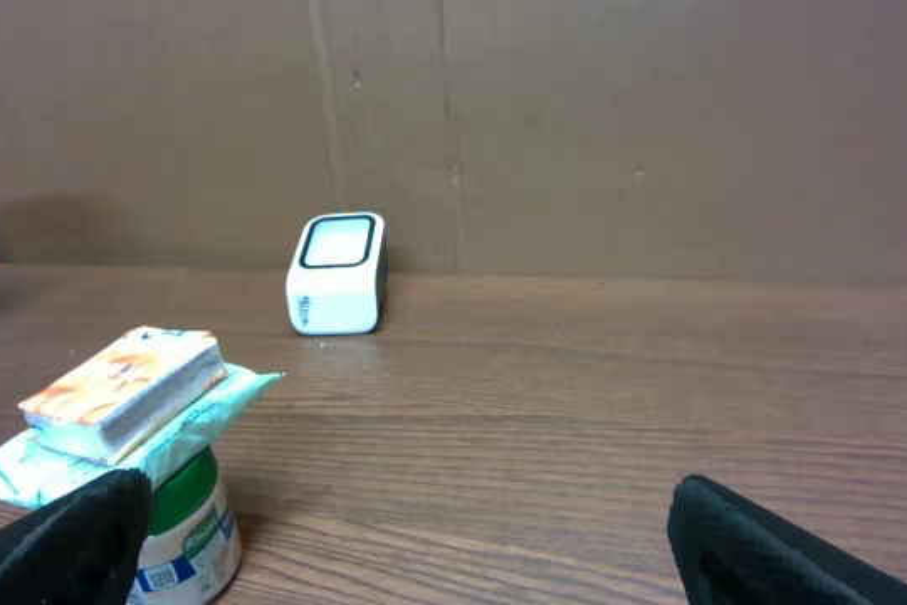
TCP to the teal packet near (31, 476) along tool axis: 4 in
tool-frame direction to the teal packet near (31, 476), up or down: Down
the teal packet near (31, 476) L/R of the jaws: Left
